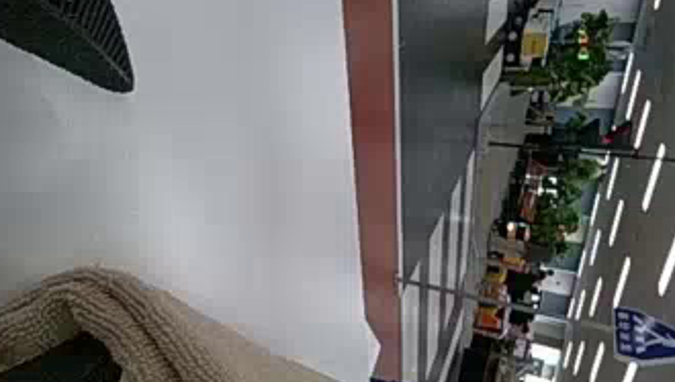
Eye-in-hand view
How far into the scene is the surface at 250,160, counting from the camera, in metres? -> Roughly 0.292m from the viewpoint.
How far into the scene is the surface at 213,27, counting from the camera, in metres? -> Roughly 0.244m from the viewpoint.
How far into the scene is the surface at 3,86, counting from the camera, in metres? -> Roughly 0.151m from the viewpoint.
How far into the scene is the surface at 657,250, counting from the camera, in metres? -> Roughly 6.582m from the viewpoint.
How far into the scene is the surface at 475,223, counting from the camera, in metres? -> Roughly 6.923m from the viewpoint.
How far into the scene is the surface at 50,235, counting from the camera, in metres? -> Roughly 0.174m from the viewpoint.
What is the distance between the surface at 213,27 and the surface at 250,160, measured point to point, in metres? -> Roughly 0.086m in a straight line.
